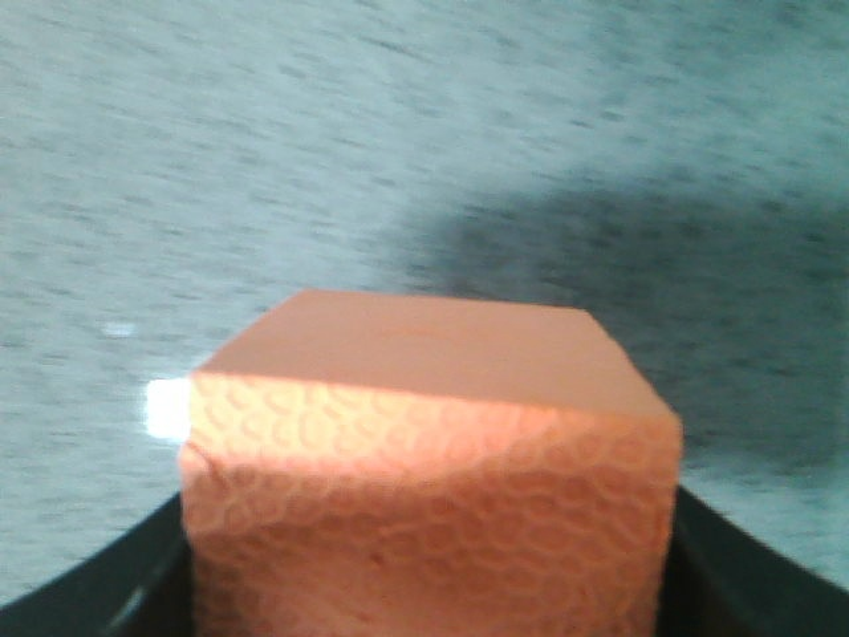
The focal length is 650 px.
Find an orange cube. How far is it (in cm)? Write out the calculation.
Position in the image: (433, 450)
Edges: (179, 463), (678, 463)
Apparent span = 678 - 179 = 499 px
Real span ≈ 6.1 cm
Depth = focal length * real span / apparent span = 650 * 6.1 / 499 = 7.9 cm
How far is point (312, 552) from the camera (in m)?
0.08
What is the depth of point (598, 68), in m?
0.17
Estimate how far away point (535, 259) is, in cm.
17.5
